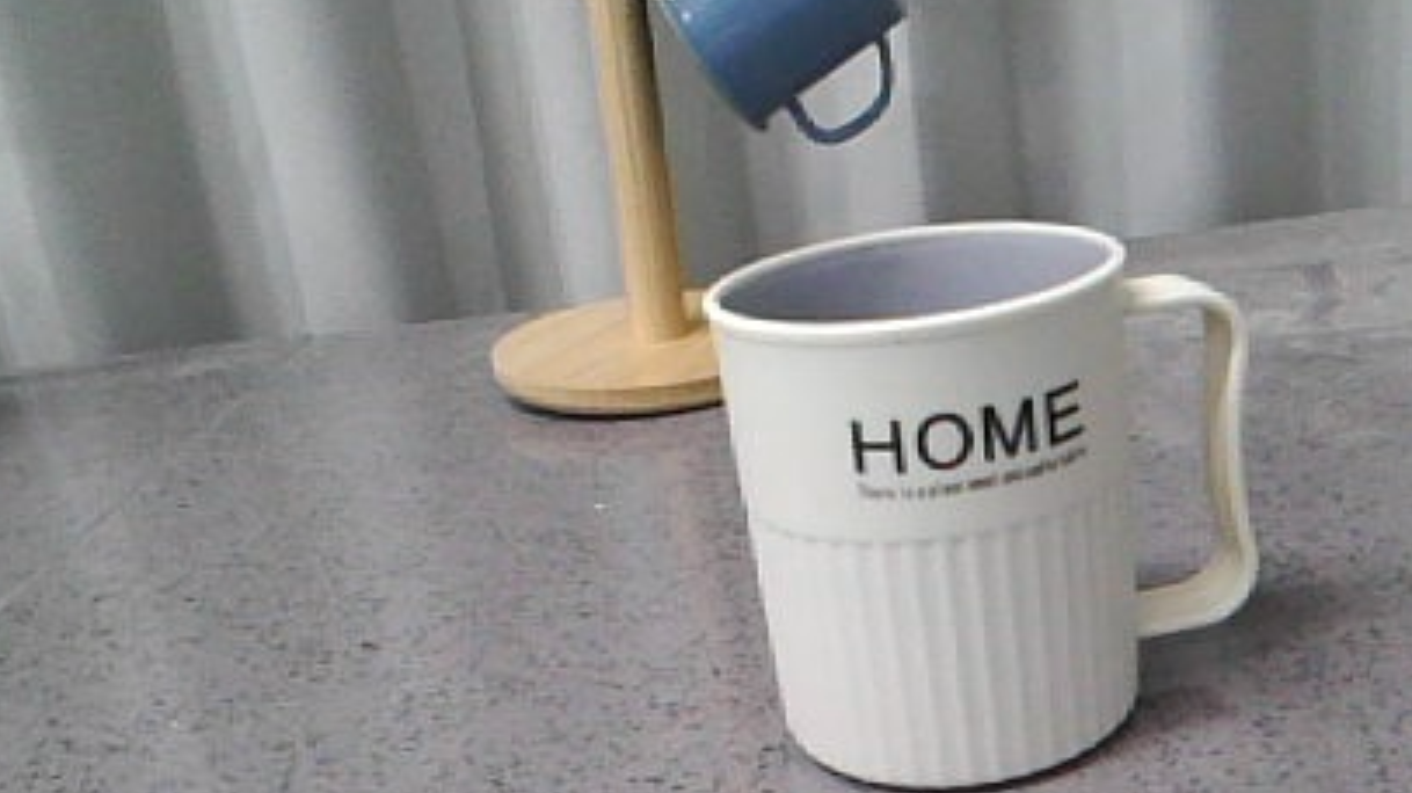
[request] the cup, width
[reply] Approx. 10.4 centimeters
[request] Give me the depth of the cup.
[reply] Approx. 31.2 centimeters
